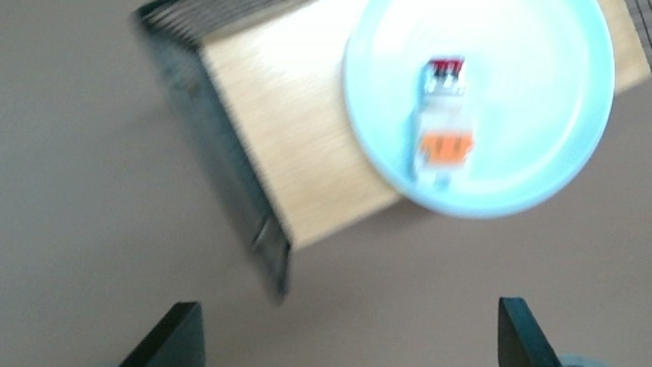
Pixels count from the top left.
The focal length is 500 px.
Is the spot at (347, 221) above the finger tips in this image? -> yes
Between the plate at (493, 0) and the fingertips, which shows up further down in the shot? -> the fingertips
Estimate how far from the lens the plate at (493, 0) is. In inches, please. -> 13.3 inches
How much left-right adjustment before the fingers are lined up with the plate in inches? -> 3.3 inches right
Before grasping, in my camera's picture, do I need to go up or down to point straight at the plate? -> up
